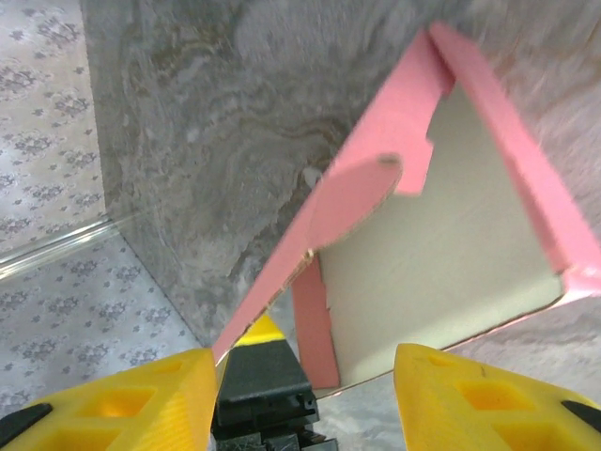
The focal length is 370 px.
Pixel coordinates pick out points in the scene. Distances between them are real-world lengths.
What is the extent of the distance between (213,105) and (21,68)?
0.322 m

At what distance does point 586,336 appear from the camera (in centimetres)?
20.4

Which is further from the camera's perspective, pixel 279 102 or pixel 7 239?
pixel 7 239

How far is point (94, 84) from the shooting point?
21.73 inches

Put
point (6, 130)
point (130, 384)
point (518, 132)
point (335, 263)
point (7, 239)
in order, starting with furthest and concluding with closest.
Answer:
point (7, 239), point (6, 130), point (335, 263), point (518, 132), point (130, 384)

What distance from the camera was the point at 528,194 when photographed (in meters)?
0.117

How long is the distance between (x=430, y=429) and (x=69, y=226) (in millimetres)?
856

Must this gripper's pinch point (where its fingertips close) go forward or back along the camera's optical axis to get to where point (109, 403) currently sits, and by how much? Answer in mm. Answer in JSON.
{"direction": "back", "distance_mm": 23}

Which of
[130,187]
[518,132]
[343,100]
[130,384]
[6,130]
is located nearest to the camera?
[130,384]

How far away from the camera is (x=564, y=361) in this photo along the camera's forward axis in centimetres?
21.8

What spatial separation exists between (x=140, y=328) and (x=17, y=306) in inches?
8.66

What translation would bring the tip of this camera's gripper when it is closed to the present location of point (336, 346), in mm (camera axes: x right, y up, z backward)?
(25, -56, -185)

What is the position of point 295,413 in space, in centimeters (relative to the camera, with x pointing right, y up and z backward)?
(-0.4, -12.1, -23.5)

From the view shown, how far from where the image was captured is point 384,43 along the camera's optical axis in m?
0.215

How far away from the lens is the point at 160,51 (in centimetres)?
38.8

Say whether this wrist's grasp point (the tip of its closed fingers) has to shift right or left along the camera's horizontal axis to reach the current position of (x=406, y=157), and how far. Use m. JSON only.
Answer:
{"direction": "right", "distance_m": 0.032}

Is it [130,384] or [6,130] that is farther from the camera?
[6,130]

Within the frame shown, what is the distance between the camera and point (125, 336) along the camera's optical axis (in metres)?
0.705

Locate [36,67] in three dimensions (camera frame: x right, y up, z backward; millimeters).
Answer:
(-360, 215, -493)

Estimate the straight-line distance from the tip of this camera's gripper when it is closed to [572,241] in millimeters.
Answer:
89

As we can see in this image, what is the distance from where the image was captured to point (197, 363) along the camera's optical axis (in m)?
0.081

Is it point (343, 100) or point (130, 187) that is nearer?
point (343, 100)

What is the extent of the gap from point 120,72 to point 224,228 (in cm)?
24.8

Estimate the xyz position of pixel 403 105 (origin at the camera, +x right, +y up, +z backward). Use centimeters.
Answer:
(3.6, 4.3, -13.1)

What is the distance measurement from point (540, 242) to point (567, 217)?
0.61 inches

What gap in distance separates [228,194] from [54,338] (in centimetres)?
50.9

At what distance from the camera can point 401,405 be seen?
0.294ft
